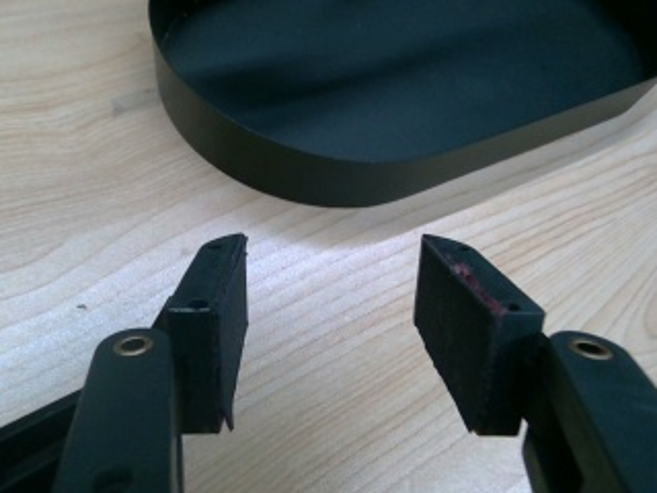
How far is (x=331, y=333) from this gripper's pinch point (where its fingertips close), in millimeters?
47

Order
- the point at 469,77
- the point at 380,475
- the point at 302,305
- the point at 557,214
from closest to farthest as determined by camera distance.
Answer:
the point at 380,475
the point at 302,305
the point at 557,214
the point at 469,77

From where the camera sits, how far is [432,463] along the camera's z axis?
14.2 centimetres

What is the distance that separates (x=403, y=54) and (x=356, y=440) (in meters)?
0.19

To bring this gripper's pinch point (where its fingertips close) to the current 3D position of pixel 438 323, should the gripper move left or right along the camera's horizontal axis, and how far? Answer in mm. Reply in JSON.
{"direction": "right", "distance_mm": 23}

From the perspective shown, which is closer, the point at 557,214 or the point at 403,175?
the point at 403,175

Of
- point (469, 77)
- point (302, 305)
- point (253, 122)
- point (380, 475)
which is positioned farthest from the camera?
point (469, 77)

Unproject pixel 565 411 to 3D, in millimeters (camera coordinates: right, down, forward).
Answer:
(32, 22, 63)

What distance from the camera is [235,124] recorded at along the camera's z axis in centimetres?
15.2

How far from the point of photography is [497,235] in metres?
0.20

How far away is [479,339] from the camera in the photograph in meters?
0.08

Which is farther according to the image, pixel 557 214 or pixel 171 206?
pixel 557 214

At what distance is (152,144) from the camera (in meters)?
0.17

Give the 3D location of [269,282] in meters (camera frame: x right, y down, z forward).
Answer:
(-0.021, 0.013, 0.158)

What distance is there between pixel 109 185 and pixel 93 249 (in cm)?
2.7

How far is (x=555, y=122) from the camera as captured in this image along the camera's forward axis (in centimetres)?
20.6

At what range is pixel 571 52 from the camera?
273mm

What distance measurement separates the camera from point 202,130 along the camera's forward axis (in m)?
0.17

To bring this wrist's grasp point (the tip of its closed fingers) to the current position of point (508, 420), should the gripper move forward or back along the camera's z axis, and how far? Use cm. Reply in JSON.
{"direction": "back", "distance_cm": 3.6}

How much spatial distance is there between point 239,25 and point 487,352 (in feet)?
0.66

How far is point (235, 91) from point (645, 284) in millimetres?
196

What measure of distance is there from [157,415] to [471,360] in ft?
0.18

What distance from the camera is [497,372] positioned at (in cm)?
7.6

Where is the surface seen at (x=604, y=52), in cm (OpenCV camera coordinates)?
(16.5, -11.7, 28.2)

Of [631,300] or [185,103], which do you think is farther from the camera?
[631,300]

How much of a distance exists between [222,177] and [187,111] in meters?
0.03

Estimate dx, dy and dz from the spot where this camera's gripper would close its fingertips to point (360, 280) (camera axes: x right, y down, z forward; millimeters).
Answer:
(12, 5, 54)
